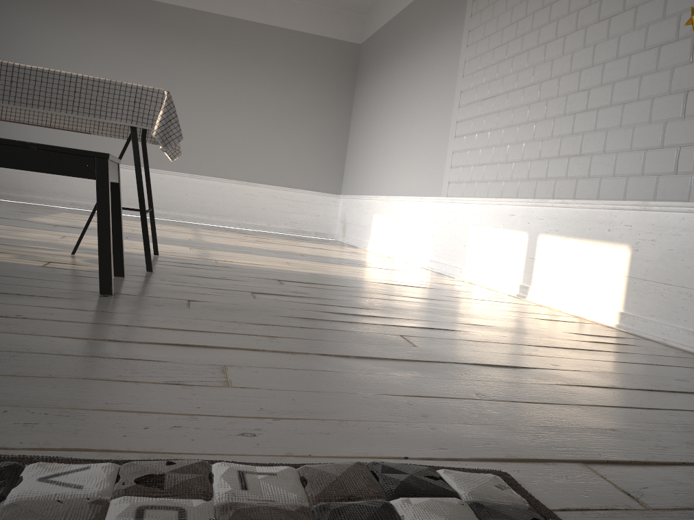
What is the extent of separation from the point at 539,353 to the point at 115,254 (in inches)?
62.9

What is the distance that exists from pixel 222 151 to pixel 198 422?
691cm

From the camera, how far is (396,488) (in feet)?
2.57

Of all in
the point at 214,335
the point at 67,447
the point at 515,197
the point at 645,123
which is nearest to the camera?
the point at 67,447

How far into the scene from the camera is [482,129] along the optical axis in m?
4.30

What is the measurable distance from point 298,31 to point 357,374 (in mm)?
7053

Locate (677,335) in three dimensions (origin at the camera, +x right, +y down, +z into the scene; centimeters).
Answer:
(136, 31, 252)

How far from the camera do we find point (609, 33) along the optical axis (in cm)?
306

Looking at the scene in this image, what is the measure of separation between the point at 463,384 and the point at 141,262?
198cm

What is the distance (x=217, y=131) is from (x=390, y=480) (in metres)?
7.20

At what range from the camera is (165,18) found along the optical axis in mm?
7231

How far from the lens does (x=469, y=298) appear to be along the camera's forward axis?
325 centimetres

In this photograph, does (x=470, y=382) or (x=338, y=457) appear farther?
(x=470, y=382)

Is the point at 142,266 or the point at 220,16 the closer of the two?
the point at 142,266

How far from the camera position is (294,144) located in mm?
7811

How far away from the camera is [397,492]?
0.77m

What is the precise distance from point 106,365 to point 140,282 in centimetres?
113

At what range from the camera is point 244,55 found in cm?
752

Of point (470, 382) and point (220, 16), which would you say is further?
point (220, 16)

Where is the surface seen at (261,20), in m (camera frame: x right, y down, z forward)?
(-1.08, -3.05, 7.53)

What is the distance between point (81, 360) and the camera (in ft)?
4.07

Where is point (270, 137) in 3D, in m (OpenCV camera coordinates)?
(-0.99, -1.58, 7.72)

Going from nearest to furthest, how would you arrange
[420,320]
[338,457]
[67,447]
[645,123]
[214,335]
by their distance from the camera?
[67,447] < [338,457] < [214,335] < [420,320] < [645,123]
